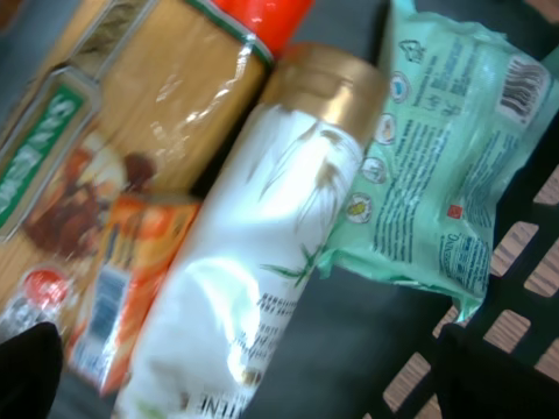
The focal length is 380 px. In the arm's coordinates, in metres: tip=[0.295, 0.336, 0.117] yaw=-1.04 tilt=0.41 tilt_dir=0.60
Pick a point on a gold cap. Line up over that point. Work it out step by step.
Gold cap: pixel (332, 91)
Going straight down, the gripper lands at: (243, 303)
Error right in the picture ≈ 0.031 m
Error up in the picture ≈ 0.075 m
Picture right, in the arm's axes = (cos(yaw), sin(yaw)) = (cos(-1.04), sin(-1.04)) = (0.506, -0.862)
Picture up, in the arm's axes = (-sin(yaw), cos(yaw)) = (0.862, 0.506)
Move = error right · picture right + error up · picture up = 0.031 · (0.506, -0.862) + 0.075 · (0.862, 0.506) = (0.080, 0.011) m
New position = tip + move = (0.295, 0.336) + (0.080, 0.011) = (0.375, 0.347) m
Length of the move = √(0.080² + 0.011²) = 0.081 m
Lined up before moving (within 0.02 m)? 0.081 ≥ 0.02, so no
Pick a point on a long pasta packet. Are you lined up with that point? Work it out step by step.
Long pasta packet: pixel (91, 164)
Going straight down, the gripper lands at: (243, 303)
Error right in the picture ≈ -0.064 m
Error up in the picture ≈ 0.049 m
Picture right, in the arm's axes = (cos(yaw), sin(yaw)) = (cos(-1.04), sin(-1.04)) = (0.506, -0.862)
Picture up, in the arm's axes = (-sin(yaw), cos(yaw)) = (0.862, 0.506)
Move = error right · picture right + error up · picture up = -0.064 · (0.506, -0.862) + 0.049 · (0.862, 0.506) = (0.010, 0.080) m
New position = tip + move = (0.295, 0.336) + (0.010, 0.080) = (0.305, 0.416) m
Length of the move = √(0.010² + 0.080²) = 0.081 m
Lined up (within 0.02 m)? 0.081 ≥ 0.02, so no
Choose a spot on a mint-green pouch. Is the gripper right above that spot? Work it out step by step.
Mint-green pouch: pixel (451, 153)
Going straight down, the gripper lands at: (243, 303)
Error right in the picture ≈ 0.083 m
Error up in the picture ≈ 0.054 m
Picture right, in the arm's axes = (cos(yaw), sin(yaw)) = (cos(-1.04), sin(-1.04)) = (0.506, -0.862)
Picture up, in the arm's axes = (-sin(yaw), cos(yaw)) = (0.862, 0.506)
Move = error right · picture right + error up · picture up = 0.083 · (0.506, -0.862) + 0.054 · (0.862, 0.506) = (0.089, -0.044) m
New position = tip + move = (0.295, 0.336) + (0.089, -0.044) = (0.384, 0.292) m
Length of the move = √(0.089² + (-0.044)²) = 0.099 m
Lined up (within 0.02 m)? 0.099 ≥ 0.02, so no
